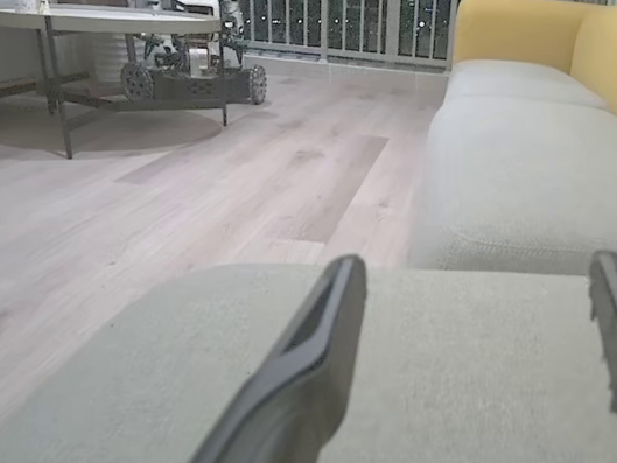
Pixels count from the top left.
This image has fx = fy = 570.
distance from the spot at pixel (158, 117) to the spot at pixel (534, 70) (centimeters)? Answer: about 174 centimetres
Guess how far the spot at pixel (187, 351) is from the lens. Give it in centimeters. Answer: about 44 centimetres
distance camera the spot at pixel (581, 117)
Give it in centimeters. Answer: about 136 centimetres
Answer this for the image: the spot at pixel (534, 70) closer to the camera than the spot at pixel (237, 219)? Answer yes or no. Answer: no
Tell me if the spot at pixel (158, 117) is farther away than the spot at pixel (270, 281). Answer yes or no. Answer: yes
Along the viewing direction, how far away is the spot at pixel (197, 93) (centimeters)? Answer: about 301 centimetres
